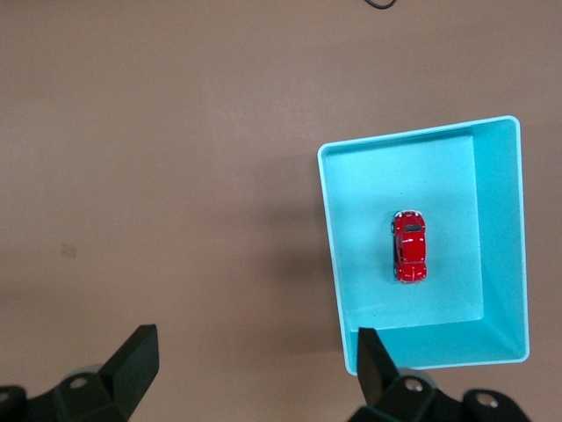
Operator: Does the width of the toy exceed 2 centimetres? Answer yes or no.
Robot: Yes.
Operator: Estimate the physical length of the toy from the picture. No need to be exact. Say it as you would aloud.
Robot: Eleven centimetres.
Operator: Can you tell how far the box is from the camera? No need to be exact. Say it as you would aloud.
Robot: Forty-six centimetres.
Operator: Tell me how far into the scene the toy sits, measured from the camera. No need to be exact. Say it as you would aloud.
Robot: Fifty centimetres.
